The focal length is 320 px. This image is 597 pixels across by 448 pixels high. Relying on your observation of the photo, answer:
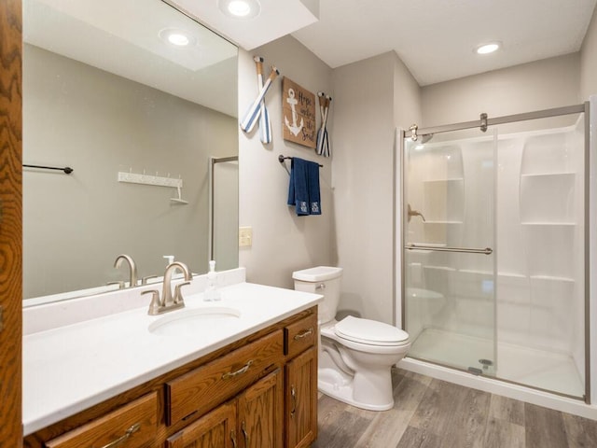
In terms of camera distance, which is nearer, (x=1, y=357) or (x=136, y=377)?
(x=1, y=357)

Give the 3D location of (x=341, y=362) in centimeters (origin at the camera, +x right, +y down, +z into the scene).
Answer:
(29, 93, 214)

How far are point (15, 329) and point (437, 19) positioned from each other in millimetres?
2656

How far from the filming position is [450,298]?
261 cm

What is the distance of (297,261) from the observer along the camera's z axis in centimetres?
238

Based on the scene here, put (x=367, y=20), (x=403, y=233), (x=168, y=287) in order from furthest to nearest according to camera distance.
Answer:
1. (x=403, y=233)
2. (x=367, y=20)
3. (x=168, y=287)

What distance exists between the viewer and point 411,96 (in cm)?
298

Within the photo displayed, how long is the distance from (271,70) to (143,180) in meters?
1.17

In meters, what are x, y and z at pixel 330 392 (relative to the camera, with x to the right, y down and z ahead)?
(0.22, 1.13, 2.14)

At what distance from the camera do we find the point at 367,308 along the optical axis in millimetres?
2656

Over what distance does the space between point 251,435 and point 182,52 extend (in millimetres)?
1769

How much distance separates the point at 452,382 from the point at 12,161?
106 inches

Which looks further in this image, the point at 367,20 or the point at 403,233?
the point at 403,233

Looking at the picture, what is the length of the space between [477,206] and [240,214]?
5.87ft

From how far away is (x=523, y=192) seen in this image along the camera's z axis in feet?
8.82

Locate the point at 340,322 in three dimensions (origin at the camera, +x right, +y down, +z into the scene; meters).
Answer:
(0.29, 0.68, 2.21)

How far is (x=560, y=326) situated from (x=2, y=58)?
345cm

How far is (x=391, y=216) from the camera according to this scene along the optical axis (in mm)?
2553

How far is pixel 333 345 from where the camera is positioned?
2.16 meters

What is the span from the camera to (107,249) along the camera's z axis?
1.32 m

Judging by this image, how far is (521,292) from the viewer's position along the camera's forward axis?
277cm

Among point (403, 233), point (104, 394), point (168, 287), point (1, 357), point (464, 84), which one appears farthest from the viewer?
point (464, 84)

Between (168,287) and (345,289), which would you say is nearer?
(168,287)
